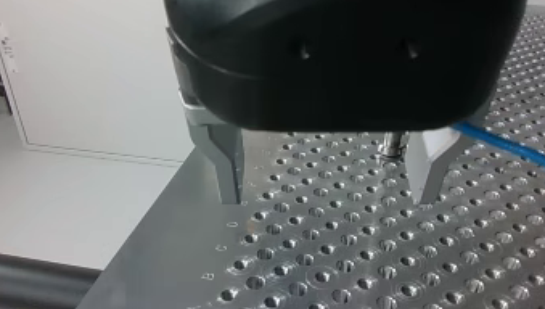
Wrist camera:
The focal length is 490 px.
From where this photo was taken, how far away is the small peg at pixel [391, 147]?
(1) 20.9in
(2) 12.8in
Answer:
(2) 12.8in
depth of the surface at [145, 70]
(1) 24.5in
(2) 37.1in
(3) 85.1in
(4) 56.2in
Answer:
(4) 56.2in
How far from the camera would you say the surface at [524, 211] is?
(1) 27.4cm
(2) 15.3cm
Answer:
(1) 27.4cm
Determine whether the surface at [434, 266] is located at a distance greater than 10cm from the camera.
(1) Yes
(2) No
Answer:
(1) Yes
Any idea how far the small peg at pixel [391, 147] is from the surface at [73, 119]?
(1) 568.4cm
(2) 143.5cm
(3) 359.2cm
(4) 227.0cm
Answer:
(2) 143.5cm
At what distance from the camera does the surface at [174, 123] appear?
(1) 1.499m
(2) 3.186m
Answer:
(1) 1.499m
